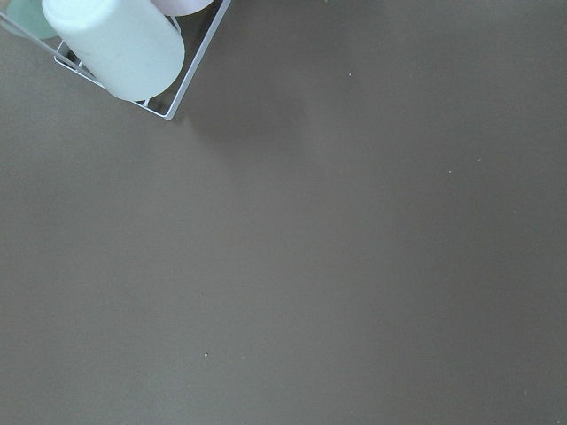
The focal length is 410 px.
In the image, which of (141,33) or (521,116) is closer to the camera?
(141,33)

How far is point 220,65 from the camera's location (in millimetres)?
422

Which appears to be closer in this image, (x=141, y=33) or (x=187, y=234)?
(x=141, y=33)

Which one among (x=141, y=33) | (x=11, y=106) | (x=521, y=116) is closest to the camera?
(x=141, y=33)

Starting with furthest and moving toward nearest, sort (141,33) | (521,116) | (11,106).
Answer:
1. (11,106)
2. (521,116)
3. (141,33)

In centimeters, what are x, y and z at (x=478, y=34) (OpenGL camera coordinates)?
(19.4, 18.0, -40.9)

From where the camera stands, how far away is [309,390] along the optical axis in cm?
42.0

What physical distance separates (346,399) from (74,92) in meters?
0.424

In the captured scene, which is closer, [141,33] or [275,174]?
[141,33]

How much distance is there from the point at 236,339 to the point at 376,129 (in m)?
0.257

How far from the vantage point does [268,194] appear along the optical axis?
0.421 meters

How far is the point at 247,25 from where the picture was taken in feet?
1.379

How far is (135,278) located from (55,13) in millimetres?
256

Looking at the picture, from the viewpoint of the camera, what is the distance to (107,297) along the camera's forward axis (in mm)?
430

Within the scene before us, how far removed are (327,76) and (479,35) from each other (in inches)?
6.14

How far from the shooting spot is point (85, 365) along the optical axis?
0.431 meters

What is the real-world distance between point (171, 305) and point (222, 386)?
9.8cm

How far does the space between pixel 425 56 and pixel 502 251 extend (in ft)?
0.688

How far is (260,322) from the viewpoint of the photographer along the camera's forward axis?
422mm

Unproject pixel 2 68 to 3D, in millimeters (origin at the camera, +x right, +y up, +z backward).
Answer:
(-298, 155, -434)

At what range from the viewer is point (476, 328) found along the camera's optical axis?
0.411m

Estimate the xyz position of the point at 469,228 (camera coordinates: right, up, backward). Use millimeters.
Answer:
(185, -14, -411)

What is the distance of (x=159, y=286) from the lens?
1.401 feet
